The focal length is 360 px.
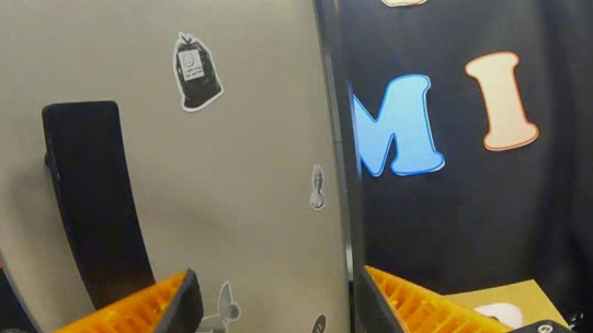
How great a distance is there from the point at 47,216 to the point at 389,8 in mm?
1081

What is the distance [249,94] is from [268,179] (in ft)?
0.246

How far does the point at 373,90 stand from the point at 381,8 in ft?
1.041

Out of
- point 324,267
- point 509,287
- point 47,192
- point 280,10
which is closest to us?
point 47,192

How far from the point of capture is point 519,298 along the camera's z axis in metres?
0.627

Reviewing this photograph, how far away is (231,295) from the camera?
0.229m

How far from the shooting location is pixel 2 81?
97 mm

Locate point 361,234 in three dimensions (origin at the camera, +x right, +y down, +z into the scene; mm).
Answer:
(78, 95, 411)

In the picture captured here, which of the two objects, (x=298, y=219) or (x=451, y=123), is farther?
(x=451, y=123)

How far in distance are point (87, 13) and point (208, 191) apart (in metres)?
0.136

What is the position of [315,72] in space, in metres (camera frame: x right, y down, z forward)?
(0.020, -0.110, 0.351)

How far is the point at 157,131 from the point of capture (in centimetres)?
17.4

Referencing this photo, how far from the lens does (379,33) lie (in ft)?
3.109

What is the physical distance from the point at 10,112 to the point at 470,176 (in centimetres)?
91.9

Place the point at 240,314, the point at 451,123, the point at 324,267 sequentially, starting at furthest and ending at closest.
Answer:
the point at 451,123 → the point at 324,267 → the point at 240,314

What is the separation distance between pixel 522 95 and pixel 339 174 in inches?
28.76

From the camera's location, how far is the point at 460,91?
856 mm

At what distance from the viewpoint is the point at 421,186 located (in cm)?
85.8

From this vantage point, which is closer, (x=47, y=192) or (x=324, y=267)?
(x=47, y=192)

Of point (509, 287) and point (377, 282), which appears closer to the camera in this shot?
point (377, 282)

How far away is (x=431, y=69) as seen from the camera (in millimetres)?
888

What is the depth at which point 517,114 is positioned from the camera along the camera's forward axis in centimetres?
79.6

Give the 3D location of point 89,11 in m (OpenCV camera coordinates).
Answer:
(-0.099, -0.081, 0.129)
